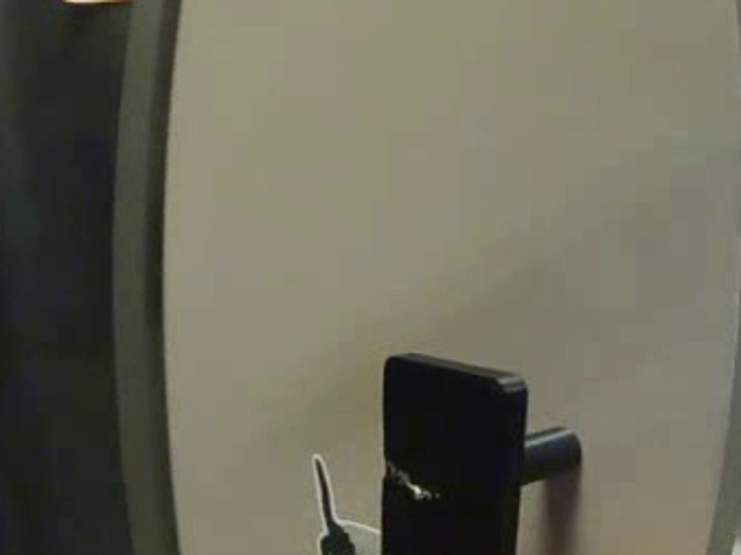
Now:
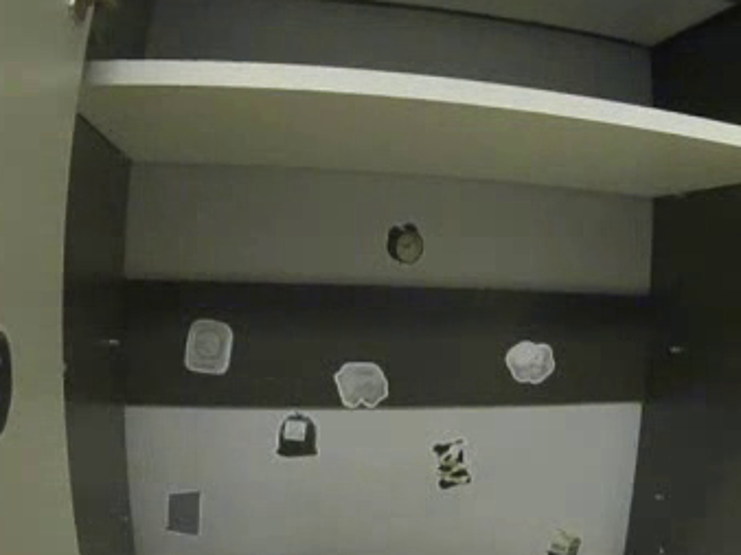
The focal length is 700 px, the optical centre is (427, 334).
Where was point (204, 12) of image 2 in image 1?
out of view
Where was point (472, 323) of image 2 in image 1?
hidden
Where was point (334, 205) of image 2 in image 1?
hidden
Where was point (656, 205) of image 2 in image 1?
out of view
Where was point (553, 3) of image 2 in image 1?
out of view
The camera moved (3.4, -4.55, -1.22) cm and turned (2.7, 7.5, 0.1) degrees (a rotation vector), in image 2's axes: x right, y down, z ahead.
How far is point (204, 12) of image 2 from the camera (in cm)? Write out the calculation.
In image 1: out of view, so can't triangulate
Estimated depth ≈ 54.4 cm
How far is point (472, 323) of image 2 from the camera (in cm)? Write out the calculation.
In image 1: hidden, so can't triangulate
Estimated depth ≈ 63.3 cm
